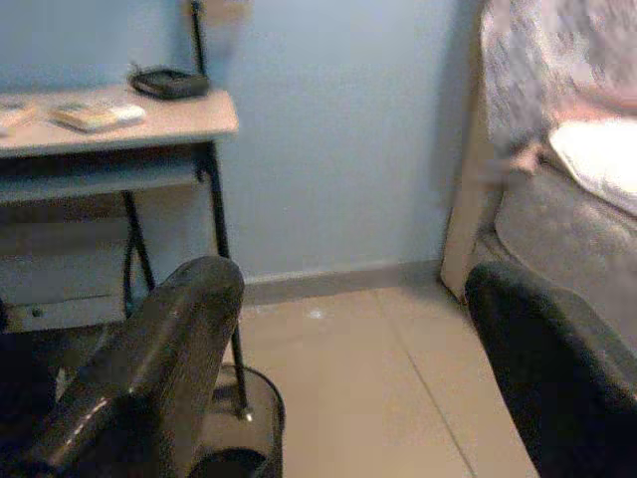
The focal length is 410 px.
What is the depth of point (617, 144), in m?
0.80
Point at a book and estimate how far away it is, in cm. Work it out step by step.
Position in the image: (90, 119)
Endpoints: (51, 116), (143, 118)
Apparent size = √((143 - 51)² + (118 - 116)²) = 92 px
Actual size ≈ 13.0 cm
Depth = focal length · actual size / apparent size = 410 · 13.0 / 92 = 57.9 cm
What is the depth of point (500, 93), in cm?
89.8
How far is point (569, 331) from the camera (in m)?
0.07
